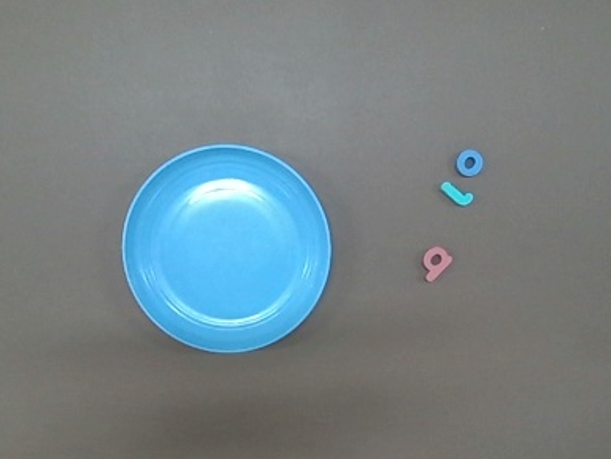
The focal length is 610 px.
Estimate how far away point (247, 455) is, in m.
0.641
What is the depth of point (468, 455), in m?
0.647
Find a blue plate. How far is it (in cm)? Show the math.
Pixel: (225, 247)
Edges: (121, 249), (332, 249)
Size in the image = 332 - 121 = 211 px
True size: about 20.0 cm
Depth = focal length * true size / size in the image = 610 * 20.0 / 211 = 57.8 cm
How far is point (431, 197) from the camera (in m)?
0.596
